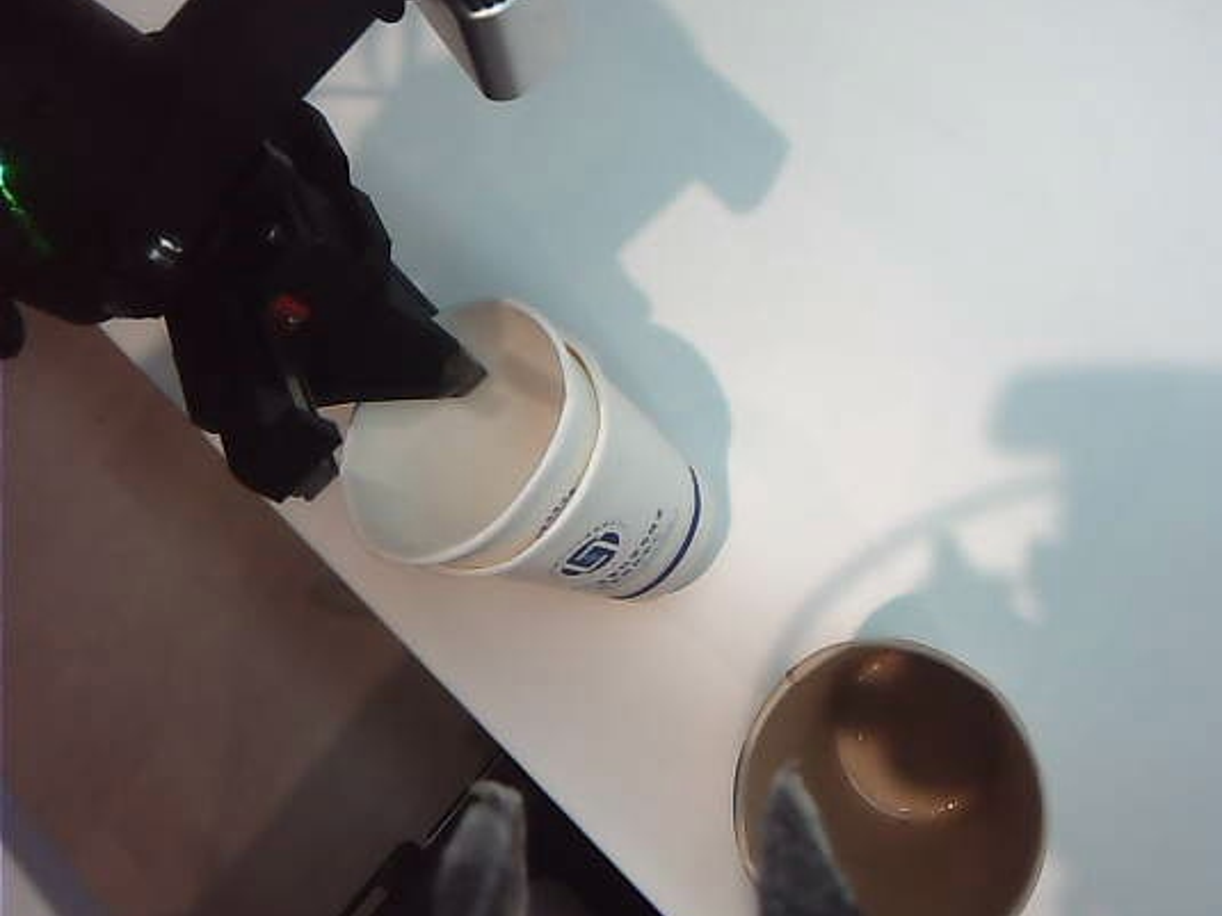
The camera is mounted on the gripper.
Should I tell a person facing the camera to turn to their right from the white cups to find the brown cup?

No

Would tapping the brown cup from the right move it closer to the middle of the image?

Yes

Suppose the picture is drawn on a screen starting at its bottom row. Which shows up first, the white cups or the brown cup?

The brown cup

